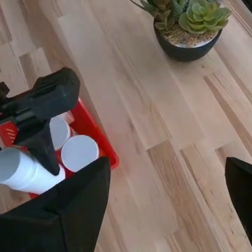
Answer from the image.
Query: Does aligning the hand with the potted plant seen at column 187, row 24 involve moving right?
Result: Yep.
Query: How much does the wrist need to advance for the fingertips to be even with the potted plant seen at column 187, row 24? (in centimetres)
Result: 24.9 centimetres.
